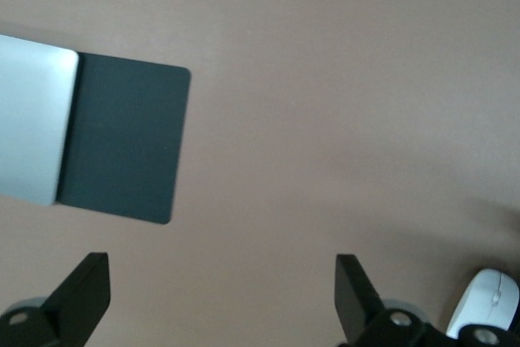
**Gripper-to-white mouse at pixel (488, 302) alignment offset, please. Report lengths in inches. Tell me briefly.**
11.8 in right and 6.7 in down in the tool frame.

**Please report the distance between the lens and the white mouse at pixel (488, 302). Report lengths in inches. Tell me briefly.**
18.0 in or so.

